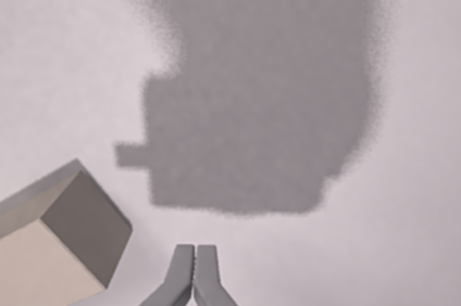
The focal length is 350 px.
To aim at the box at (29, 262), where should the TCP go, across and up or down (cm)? 7.6 centimeters to the left, 1.4 centimeters down
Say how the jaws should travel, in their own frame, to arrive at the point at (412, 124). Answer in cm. 9.8 centimeters to the right, 4.1 centimeters up, 4.3 centimeters forward
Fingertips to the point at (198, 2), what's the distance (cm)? 10.4 centimeters
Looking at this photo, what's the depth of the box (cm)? 15.9 centimeters
